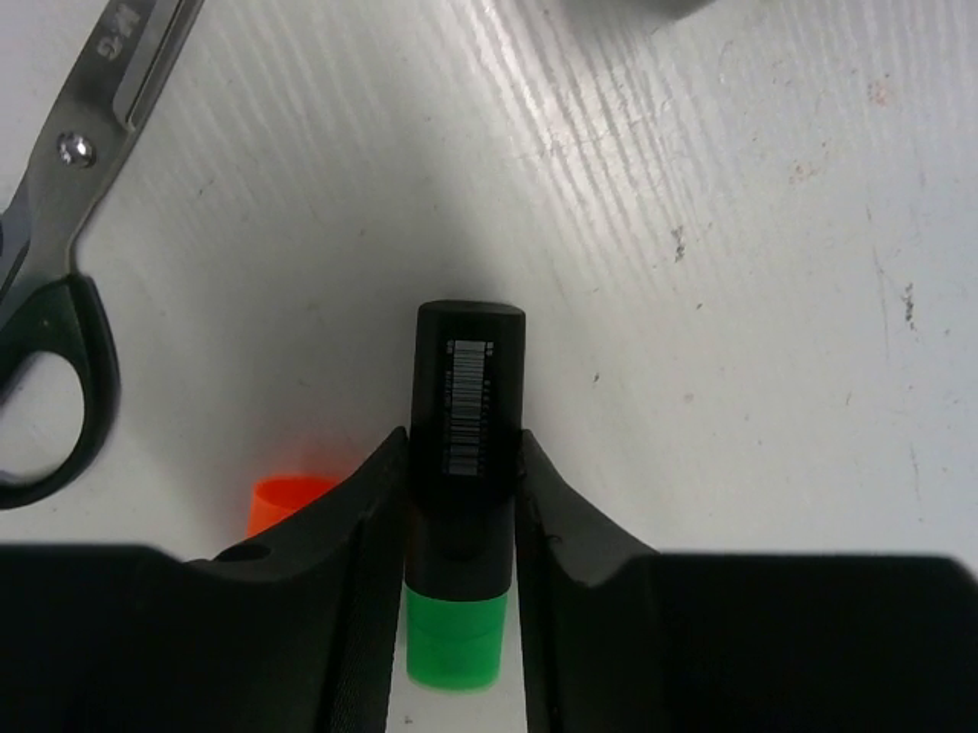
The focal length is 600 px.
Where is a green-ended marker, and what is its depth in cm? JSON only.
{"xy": [466, 403], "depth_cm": 13.1}
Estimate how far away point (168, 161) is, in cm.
12.4
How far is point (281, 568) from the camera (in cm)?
6.7
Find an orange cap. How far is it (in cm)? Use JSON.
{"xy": [280, 497], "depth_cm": 14.7}
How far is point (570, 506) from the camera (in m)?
0.10
